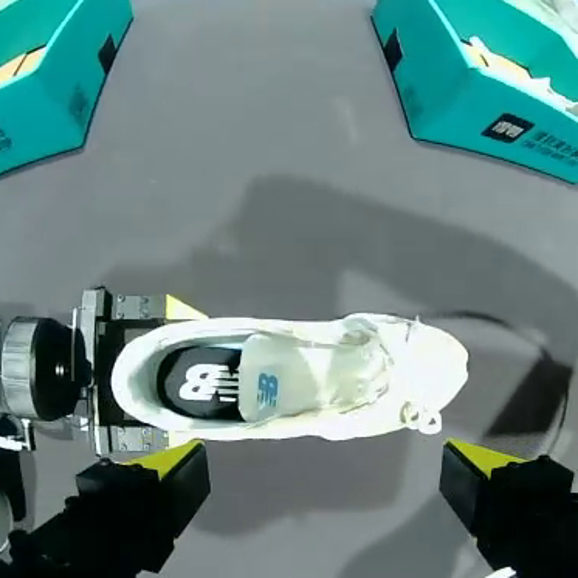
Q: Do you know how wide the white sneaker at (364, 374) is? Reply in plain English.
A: From the image, the width of the white sneaker at (364, 374) is estimated at 79 millimeters.
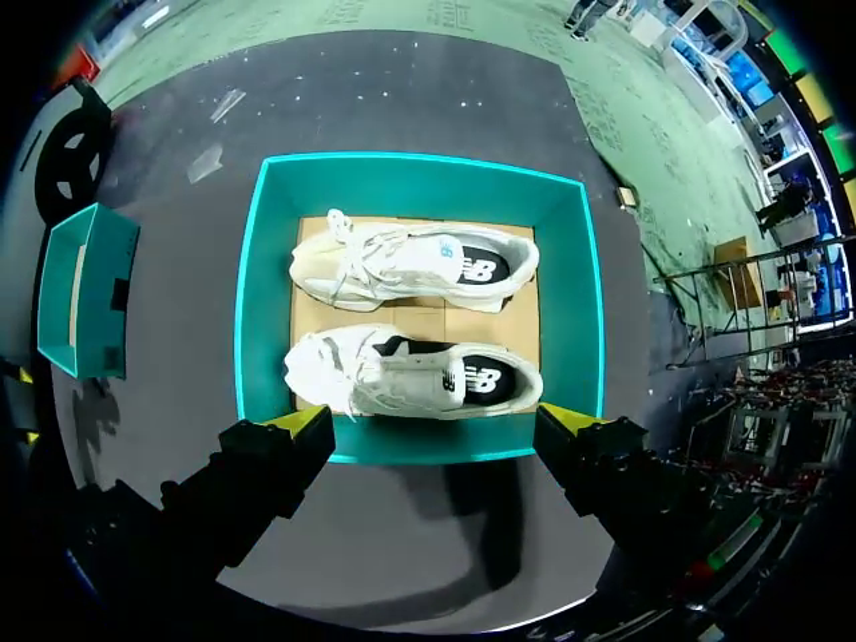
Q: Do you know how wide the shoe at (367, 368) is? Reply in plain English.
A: From the image, the width of the shoe at (367, 368) is estimated at 80 millimeters.
